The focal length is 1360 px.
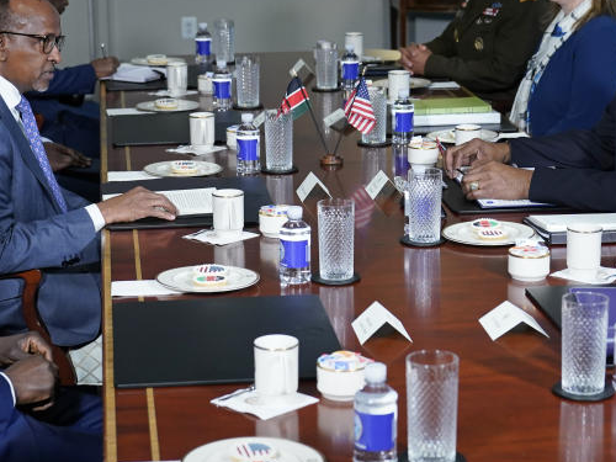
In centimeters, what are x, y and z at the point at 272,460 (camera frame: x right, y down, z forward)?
(-5, 31, 185)

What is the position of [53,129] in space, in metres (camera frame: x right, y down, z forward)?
(-1.04, -0.41, 5.62)

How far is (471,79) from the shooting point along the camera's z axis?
5374mm

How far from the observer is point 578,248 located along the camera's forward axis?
2.67 meters

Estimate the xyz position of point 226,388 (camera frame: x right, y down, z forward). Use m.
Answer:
(-0.13, 0.24, 2.12)

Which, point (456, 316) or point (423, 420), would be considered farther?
point (456, 316)

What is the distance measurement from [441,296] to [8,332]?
122 centimetres

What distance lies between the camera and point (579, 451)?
6.14 feet

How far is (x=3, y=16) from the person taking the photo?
338 cm

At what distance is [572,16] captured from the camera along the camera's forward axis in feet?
15.0

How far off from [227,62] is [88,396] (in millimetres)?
2950

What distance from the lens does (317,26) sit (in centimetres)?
835

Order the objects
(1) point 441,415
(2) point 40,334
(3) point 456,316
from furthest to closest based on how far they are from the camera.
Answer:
(2) point 40,334
(3) point 456,316
(1) point 441,415

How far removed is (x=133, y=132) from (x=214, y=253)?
4.78ft

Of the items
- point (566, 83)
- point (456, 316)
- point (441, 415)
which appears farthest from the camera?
point (566, 83)

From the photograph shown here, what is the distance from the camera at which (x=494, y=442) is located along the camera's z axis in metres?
1.91

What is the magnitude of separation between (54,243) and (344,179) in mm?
837

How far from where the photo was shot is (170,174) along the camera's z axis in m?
3.70

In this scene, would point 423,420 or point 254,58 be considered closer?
point 423,420

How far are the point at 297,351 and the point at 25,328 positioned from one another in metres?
1.42

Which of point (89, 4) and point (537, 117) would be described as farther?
point (89, 4)

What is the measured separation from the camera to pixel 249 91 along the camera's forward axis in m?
4.78

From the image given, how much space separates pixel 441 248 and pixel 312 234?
0.97 ft
